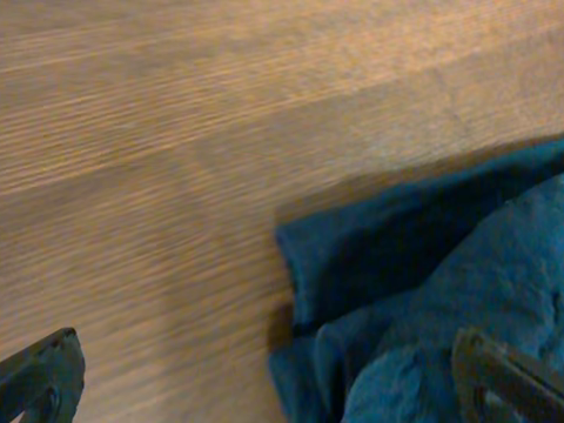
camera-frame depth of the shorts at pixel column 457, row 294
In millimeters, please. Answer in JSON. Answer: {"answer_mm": 151}
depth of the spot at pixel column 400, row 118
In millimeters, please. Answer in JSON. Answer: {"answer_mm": 214}
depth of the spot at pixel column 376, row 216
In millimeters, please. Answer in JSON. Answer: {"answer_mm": 196}
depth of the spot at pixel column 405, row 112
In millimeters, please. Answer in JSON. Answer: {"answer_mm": 216}
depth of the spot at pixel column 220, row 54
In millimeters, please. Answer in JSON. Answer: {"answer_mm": 186}
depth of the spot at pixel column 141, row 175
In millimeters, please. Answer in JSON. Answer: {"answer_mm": 169}
